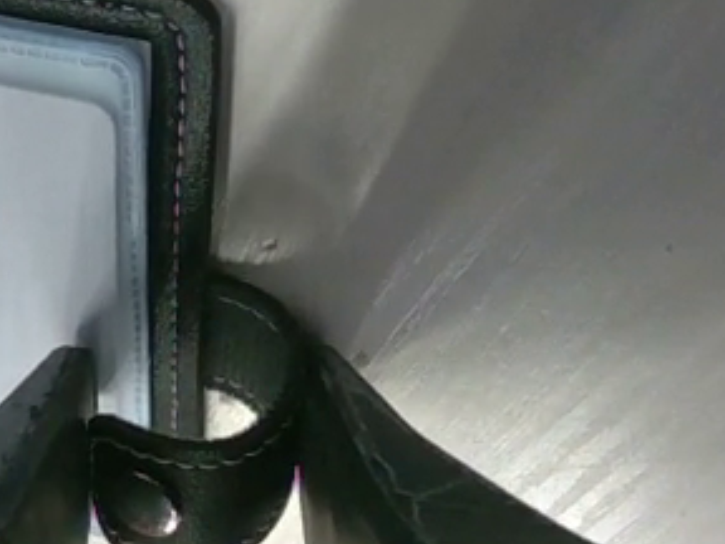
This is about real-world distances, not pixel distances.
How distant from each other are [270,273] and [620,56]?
52 mm

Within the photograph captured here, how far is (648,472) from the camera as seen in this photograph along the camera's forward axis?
15.3 cm

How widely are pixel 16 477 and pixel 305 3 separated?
0.189 feet

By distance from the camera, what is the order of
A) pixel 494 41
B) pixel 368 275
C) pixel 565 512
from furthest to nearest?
1. pixel 565 512
2. pixel 368 275
3. pixel 494 41

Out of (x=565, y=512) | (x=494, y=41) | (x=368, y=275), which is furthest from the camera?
(x=565, y=512)

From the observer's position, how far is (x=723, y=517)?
15.6 centimetres

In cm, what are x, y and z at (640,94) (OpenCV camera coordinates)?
(2.8, -1.8, 11.7)

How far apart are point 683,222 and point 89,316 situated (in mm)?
73

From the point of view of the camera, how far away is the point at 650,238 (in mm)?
128

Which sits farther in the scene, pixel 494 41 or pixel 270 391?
pixel 270 391

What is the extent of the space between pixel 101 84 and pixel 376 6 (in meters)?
0.031

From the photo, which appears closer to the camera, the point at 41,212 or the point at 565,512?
the point at 41,212

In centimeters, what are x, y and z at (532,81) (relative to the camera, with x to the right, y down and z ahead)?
(1.7, -2.0, 11.8)

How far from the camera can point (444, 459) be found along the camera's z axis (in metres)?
0.103

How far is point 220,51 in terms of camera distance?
0.399 ft

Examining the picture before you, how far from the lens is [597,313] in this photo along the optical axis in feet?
0.450

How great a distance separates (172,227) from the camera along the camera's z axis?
13.1 cm

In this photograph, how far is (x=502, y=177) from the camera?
0.126 metres

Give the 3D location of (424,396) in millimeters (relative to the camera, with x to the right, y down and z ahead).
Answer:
(8, 17, 152)

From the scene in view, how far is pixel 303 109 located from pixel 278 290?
0.029 meters

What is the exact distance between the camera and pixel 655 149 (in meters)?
0.121

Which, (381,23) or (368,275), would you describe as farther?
(368,275)

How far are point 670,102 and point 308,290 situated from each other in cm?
5.1
